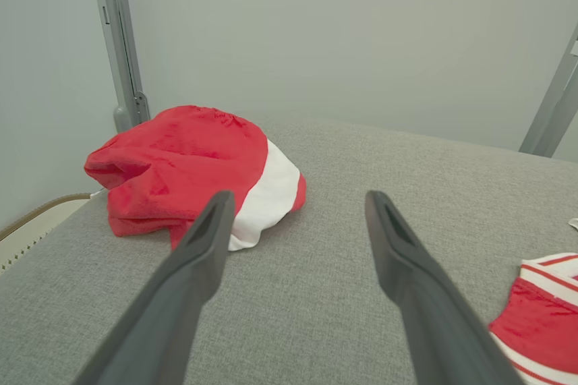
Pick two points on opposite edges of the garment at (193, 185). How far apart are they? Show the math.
Real span: about 18.1 cm
Endpoints: (111, 227), (274, 145)
Span in pixels = sqrt((274 - 111)^2 + (227 - 145)^2) = 182 px
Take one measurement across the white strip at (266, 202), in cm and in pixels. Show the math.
Real span: about 3.6 cm
Endpoints: (247, 194), (288, 211)
Span in pixels = sqrt((288 - 247)^2 + (211 - 194)^2) = 44 px
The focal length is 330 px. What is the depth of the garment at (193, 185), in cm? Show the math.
Depth = focal length * real span / span in pixels = 330 * 18.1 / 182 = 32.8 cm
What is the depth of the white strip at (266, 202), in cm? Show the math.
Depth = focal length * real span / span in pixels = 330 * 3.6 / 44 = 27.0 cm
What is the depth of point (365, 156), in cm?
39.2
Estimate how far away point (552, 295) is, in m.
0.223
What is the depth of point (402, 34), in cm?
66.7
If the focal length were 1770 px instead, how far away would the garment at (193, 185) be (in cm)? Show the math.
Depth = focal length * real span / span in pixels = 1770 * 18.1 / 182 = 176.0 cm
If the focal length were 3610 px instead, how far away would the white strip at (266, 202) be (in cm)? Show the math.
Depth = focal length * real span / span in pixels = 3610 * 3.6 / 44 = 295.4 cm
